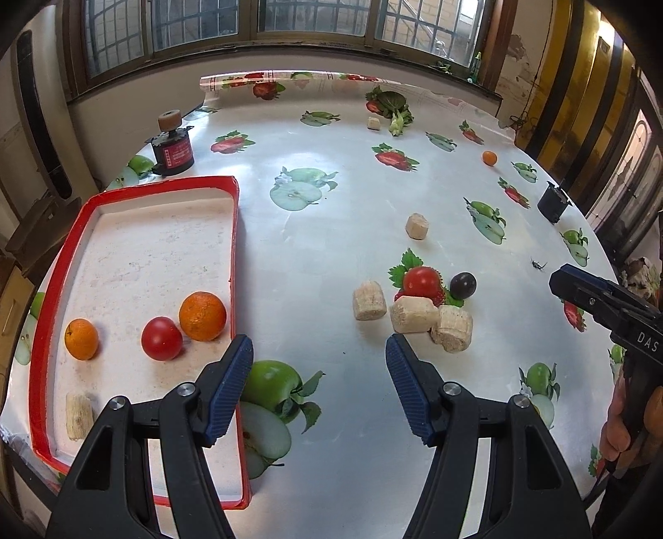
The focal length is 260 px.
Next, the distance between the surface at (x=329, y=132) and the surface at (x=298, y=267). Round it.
12 inches

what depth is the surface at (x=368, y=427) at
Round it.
6 inches

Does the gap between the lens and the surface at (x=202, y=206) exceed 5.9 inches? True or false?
true

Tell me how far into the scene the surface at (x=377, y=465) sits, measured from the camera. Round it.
5 inches

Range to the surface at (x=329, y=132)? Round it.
16 inches

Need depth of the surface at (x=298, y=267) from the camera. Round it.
9 inches

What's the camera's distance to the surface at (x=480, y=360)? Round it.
7 inches

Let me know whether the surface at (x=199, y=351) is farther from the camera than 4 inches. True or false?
true

